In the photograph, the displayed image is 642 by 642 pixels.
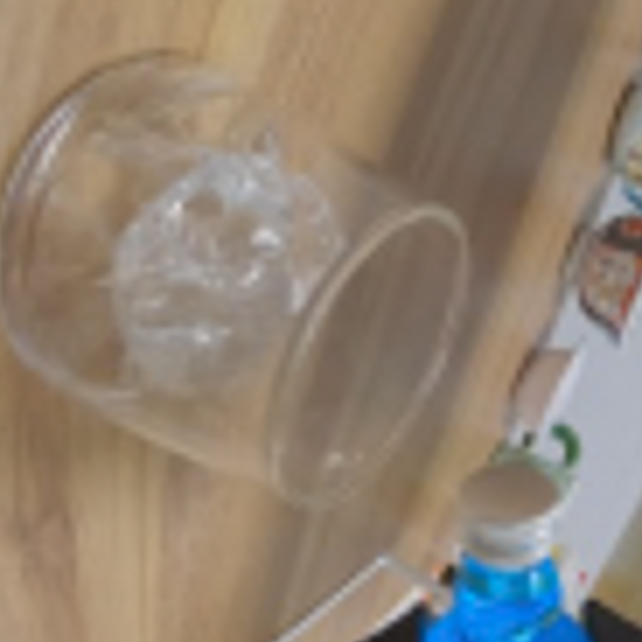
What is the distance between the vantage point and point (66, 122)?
11.0 cm

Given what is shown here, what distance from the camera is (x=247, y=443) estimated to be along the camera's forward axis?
0.099 meters

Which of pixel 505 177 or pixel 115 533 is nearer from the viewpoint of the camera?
pixel 115 533

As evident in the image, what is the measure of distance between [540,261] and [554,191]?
0.074m

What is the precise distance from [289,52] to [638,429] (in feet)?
6.600

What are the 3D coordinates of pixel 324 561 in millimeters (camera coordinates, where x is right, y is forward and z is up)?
(-4, 354, -146)

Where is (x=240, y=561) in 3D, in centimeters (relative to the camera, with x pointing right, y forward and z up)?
(-4.2, 26.5, -10.9)

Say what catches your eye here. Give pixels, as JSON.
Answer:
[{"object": "glass tumbler", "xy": [233, 275]}]

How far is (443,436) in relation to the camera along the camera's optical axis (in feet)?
1.496

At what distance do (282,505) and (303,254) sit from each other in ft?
0.688

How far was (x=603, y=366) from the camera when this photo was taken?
1.872 m

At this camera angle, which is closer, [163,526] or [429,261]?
[429,261]

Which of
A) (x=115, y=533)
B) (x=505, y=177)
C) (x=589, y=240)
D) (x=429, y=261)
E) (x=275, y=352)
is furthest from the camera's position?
(x=589, y=240)

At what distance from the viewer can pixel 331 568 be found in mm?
369

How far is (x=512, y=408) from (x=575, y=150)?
302 mm

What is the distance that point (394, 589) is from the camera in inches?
20.86

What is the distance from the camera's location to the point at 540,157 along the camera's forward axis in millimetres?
375

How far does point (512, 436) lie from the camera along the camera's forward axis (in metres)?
0.674
